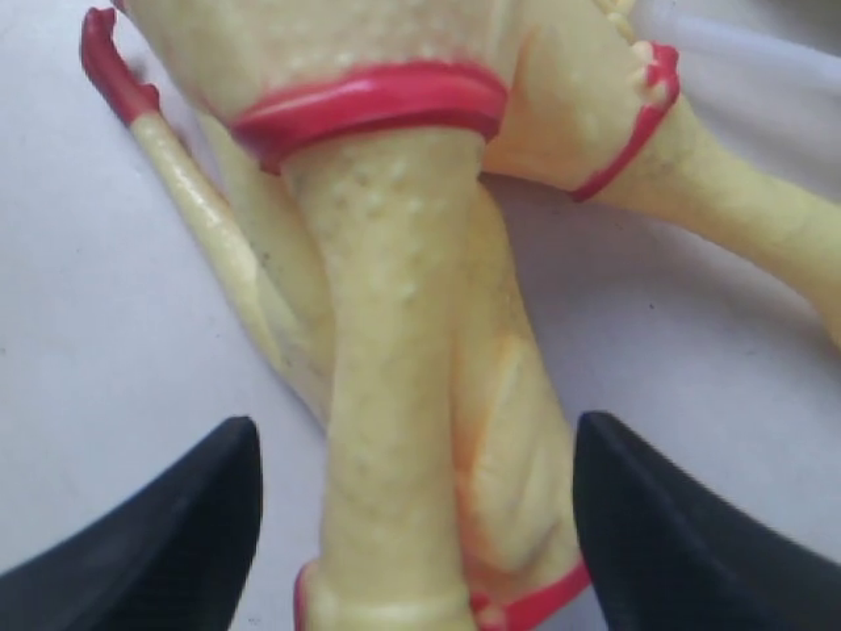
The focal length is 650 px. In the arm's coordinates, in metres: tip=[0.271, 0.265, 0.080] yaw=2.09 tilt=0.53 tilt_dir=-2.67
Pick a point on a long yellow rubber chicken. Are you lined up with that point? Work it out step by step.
Long yellow rubber chicken: pixel (355, 239)
Going straight down, the gripper lands at: (415, 459)
Offset right in the image ≈ -0.012 m
Offset up in the image ≈ 0.038 m
Image right, in the arm's axes = (cos(yaw), sin(yaw)) = (cos(2.09), sin(2.09)) = (-0.496, 0.868)
Image up, in the arm's axes = (-sin(yaw), cos(yaw)) = (-0.868, -0.496)
Move = offset right × image right + offset up × image up = -0.012 × (-0.496, 0.868) + 0.038 × (-0.868, -0.496) = (-0.027, -0.029) m
Goal = tip + move = (0.271, 0.265) + (-0.027, -0.029) = (0.244, 0.236) m
Length of the move = √((-0.027)² + (-0.029)²) = 0.040 m
Lined up (within 0.02 m)? 0.040 ≥ 0.02, so no
